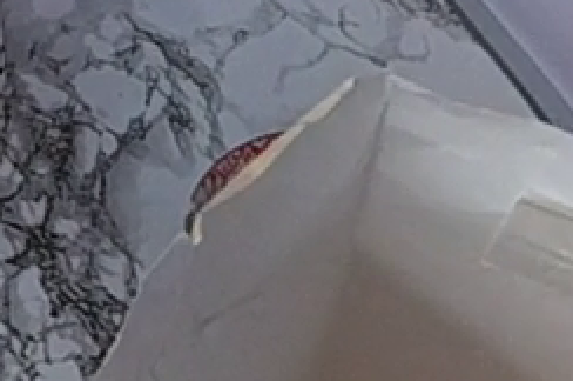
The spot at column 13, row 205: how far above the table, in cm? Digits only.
0.0

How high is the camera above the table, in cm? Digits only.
38.1

